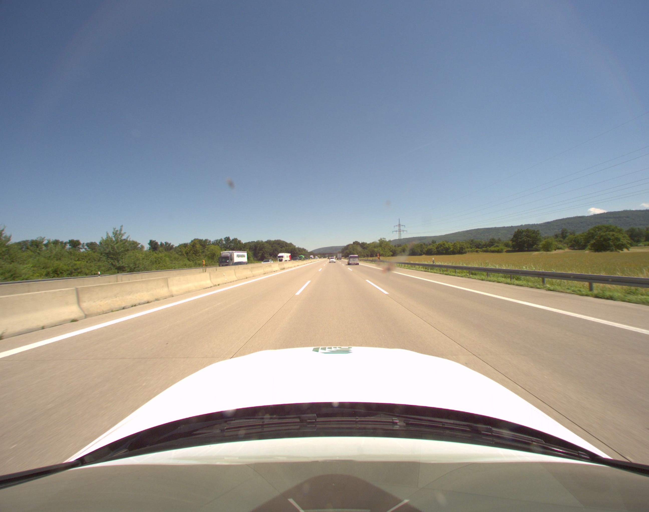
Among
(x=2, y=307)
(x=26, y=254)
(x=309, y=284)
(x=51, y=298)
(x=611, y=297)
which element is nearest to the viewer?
(x=2, y=307)

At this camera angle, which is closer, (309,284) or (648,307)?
(648,307)

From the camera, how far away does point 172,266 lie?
1874 inches

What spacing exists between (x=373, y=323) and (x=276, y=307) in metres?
3.22

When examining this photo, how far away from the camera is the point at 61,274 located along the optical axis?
27.5m

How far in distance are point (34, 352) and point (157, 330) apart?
5.55ft

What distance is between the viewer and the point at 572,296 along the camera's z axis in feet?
28.2

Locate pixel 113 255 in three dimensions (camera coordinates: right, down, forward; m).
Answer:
(-33.06, 0.13, 37.16)

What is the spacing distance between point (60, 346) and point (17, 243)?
1457 inches

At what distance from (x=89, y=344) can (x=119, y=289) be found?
13.5 ft

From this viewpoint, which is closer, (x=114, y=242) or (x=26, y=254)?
(x=26, y=254)

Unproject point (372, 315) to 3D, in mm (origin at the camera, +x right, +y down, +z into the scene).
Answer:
(1131, 1545, 6254)

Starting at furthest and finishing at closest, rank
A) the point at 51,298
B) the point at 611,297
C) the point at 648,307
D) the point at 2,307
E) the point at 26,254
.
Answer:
1. the point at 26,254
2. the point at 611,297
3. the point at 648,307
4. the point at 51,298
5. the point at 2,307

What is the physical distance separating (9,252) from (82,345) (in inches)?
1450

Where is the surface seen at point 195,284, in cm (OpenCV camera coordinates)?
(-661, 146, 1199)

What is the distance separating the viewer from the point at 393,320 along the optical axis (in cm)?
575

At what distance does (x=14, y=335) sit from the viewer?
16.6 feet

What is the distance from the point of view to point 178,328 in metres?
5.35

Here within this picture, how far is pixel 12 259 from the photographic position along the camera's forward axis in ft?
85.5

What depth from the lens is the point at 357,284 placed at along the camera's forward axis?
42.8ft

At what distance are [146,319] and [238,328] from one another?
289 centimetres

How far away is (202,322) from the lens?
5945 millimetres
